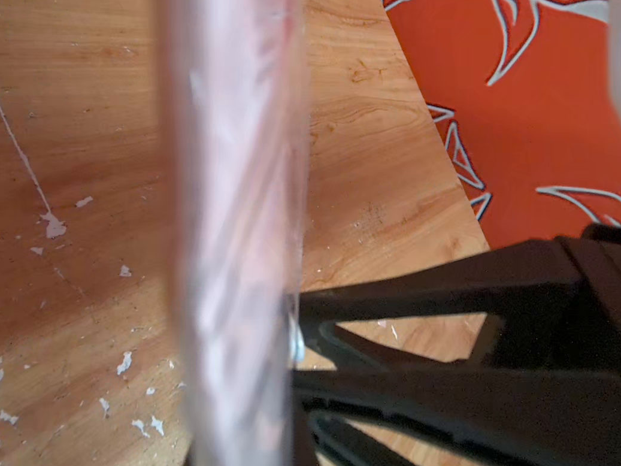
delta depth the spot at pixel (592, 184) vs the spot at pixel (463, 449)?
approximately 51.2 cm
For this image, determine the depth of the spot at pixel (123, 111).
approximately 23.8 cm
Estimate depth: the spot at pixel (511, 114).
approximately 64.2 cm
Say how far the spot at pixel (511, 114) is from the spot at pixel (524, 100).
approximately 2.4 cm
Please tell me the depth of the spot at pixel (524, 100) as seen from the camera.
approximately 62.9 cm
